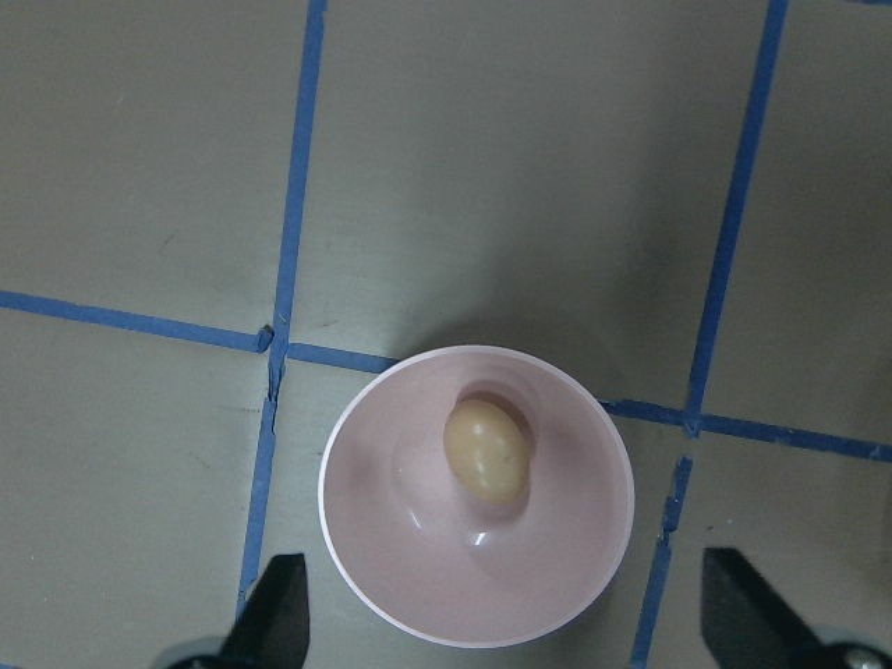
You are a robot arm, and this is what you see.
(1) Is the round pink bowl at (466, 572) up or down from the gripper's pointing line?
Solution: Down.
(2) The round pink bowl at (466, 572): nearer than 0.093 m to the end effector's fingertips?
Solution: No.
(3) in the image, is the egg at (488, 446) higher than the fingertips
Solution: Yes.
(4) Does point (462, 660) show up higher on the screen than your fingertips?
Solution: No.
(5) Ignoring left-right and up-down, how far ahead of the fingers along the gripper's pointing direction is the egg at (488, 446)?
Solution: 0.182 m.
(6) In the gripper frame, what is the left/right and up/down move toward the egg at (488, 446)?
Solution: Right 0.008 m, down 0.021 m.
